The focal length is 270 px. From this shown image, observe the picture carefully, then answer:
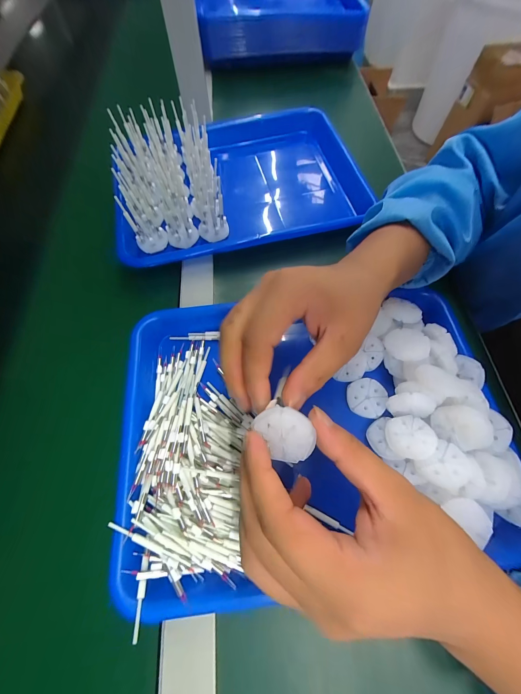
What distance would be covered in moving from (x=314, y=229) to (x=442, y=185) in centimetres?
13.5

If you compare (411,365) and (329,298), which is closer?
(329,298)

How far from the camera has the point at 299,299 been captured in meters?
0.170

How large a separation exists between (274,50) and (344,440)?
0.741m

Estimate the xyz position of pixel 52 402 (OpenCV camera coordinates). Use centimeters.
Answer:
(-55.1, 14.7, 70.9)

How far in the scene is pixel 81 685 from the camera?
0.702 m

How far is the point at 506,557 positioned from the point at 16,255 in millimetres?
910

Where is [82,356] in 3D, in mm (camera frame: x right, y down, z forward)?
(-490, 26, 737)

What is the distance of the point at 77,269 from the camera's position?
0.672 m

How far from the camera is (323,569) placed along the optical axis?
118 millimetres

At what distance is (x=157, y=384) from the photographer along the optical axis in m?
0.269

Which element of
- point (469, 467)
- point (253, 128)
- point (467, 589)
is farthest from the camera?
point (253, 128)

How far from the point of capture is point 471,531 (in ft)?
0.650

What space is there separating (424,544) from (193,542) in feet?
0.507

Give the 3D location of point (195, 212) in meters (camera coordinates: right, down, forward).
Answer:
(-0.087, -0.179, 0.356)

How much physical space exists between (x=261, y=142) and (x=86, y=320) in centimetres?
60.7

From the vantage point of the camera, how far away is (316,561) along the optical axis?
0.119m

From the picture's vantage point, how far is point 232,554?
0.652ft

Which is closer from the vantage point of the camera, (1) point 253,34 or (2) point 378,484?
(2) point 378,484

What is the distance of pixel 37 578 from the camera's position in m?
0.628

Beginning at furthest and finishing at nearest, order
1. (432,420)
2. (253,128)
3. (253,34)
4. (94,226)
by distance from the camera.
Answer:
(94,226)
(253,34)
(253,128)
(432,420)

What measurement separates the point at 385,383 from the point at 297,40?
0.671 meters

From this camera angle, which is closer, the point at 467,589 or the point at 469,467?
the point at 467,589
